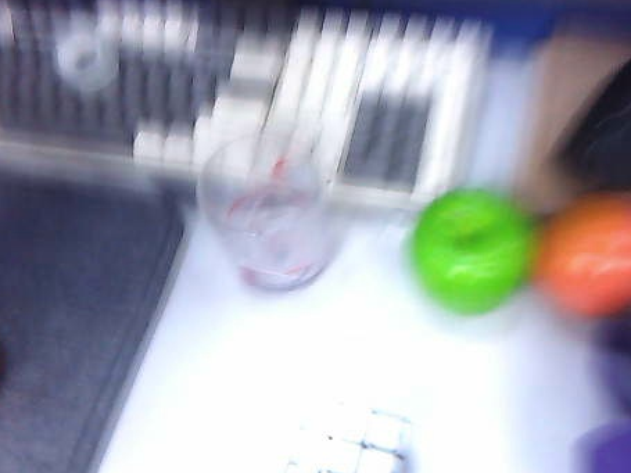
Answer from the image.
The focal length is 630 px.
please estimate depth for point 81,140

50.3 cm

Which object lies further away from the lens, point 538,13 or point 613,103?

Point 538,13

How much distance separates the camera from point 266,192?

42.9 cm

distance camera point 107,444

41.7 cm

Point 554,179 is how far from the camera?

44.2 cm

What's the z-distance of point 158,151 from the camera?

48.7 cm

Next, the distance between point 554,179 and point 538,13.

14.1 cm

